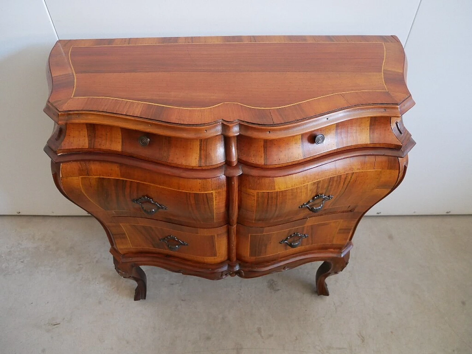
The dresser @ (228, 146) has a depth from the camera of 112.8 centimeters.
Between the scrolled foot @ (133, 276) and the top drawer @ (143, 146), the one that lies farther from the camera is the scrolled foot.
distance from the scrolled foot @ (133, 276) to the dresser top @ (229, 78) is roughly 79.8 centimeters
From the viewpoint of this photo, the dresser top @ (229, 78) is 121.7 centimeters away.
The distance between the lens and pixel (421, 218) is 210.8 centimeters.
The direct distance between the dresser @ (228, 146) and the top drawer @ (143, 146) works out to 21.5 centimeters.
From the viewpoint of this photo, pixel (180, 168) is 115.2 centimeters away.
